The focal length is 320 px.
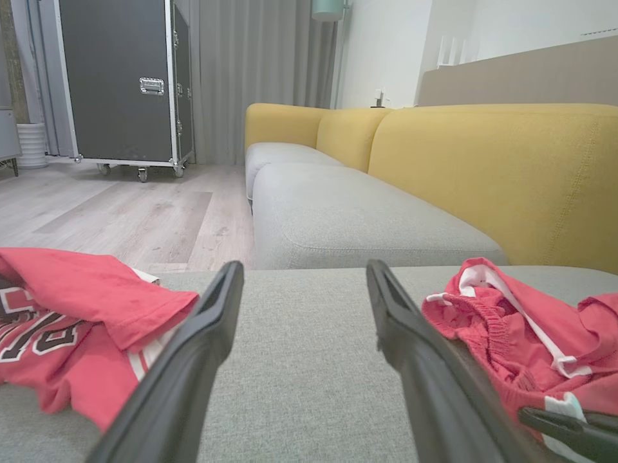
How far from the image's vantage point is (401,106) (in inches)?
77.57

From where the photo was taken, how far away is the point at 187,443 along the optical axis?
68mm

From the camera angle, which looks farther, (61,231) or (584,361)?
(61,231)

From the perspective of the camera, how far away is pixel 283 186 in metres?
1.061

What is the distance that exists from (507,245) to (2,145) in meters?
2.883

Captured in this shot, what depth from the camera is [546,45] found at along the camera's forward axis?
1323 mm

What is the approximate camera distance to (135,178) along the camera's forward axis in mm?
2457

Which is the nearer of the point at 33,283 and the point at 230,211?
the point at 33,283

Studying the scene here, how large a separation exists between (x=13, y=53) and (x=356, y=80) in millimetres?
2675

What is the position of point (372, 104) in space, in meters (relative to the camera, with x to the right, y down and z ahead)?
(0.475, -0.950, 2.400)

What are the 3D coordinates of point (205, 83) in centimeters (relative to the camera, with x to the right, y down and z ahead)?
(-103.9, -147.9, 317.4)

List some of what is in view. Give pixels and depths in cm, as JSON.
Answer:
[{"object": "mustard-yellow backrest", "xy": [522, 167], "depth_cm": 77.6}]

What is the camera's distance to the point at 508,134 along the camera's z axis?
836 mm

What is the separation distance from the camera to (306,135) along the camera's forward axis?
2.702 m

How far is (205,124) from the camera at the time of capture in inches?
129.45

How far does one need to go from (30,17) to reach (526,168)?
390.7cm

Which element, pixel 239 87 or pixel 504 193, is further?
pixel 239 87

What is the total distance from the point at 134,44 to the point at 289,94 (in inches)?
63.96
